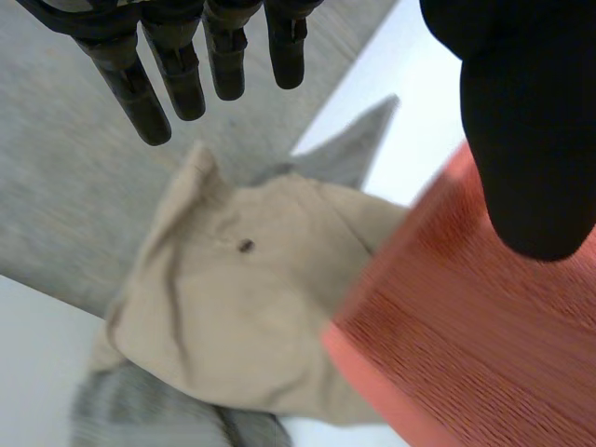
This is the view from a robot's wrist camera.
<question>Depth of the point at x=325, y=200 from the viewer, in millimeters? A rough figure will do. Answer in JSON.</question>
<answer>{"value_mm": 334}</answer>
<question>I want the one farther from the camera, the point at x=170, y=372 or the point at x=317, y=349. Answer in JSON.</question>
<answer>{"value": "point at x=170, y=372"}</answer>
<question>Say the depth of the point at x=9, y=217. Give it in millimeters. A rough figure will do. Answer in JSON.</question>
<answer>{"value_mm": 492}</answer>
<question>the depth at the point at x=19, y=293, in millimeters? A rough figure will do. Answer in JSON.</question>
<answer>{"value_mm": 486}</answer>
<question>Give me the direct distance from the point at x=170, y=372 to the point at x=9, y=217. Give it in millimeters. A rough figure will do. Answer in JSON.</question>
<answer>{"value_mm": 402}</answer>
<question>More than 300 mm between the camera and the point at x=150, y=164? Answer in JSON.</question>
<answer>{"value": true}</answer>
